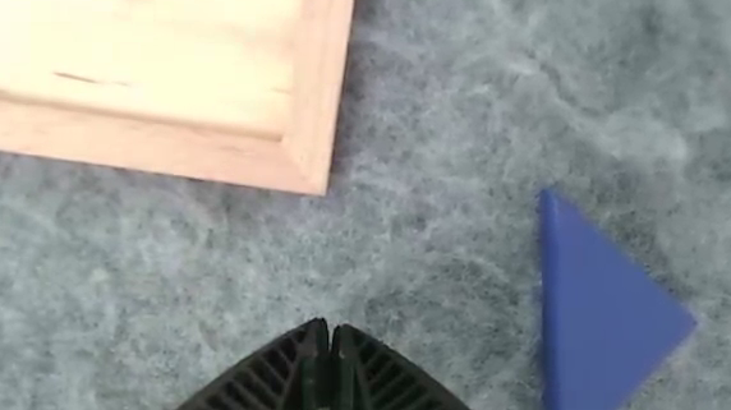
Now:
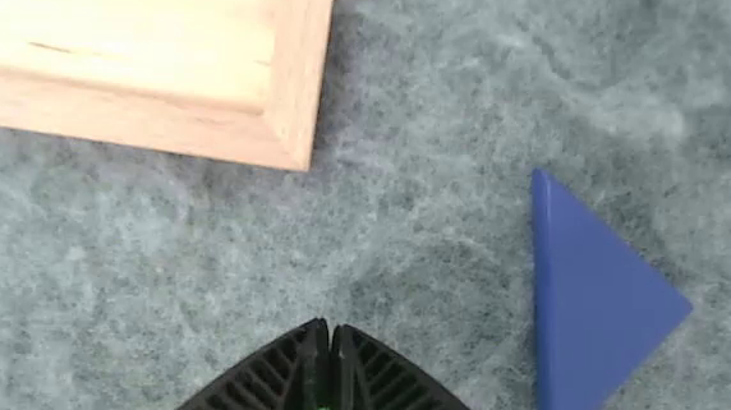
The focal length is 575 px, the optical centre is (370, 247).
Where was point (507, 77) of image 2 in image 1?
[516, 102]
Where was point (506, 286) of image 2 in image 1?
[515, 303]
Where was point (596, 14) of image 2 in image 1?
[600, 42]
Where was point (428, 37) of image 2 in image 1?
[440, 65]
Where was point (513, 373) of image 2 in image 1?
[522, 387]
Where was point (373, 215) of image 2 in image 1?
[387, 235]
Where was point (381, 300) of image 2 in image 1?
[394, 318]
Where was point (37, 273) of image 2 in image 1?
[61, 295]
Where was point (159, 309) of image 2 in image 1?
[178, 329]
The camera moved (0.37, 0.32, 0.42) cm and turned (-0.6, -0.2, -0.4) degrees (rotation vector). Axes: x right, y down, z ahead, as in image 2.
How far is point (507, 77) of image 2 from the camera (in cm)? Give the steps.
Match in image 1: (516, 102)
Lens distortion: small
Without the rotation = (516, 102) rotated by (0.6, 0.2, 0.4) degrees = (520, 96)
Parallax in y = 96 − 77 = 19 px
Pixels from centre = 96 − 247 = -151 px
Depth = (focal length × move down − pixels from centre × move ahead) ÷ parallax = (575 × 0.32 − (-151) × 0.42) ÷ 19 = (184 − (-63.42)) ÷ 19 = 247.42 ÷ 19 = 13.0 cm
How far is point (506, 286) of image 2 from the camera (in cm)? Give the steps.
Match in image 1: (515, 303)
Lens distortion: small
Without the rotation = (515, 303) rotated by (0.6, 0.2, 0.4) degrees = (517, 298)
Parallax in y = 298 − 286 = 12 px
Pixels from centre = 298 − 247 = 51 px
Depth = (focal length × move down − pixels from centre × move ahead) ÷ parallax = (575 × 0.32 − 51 × 0.42) ÷ 12 = (184 − 21.42) ÷ 12 = 162.58 ÷ 12 = 13.5 cm
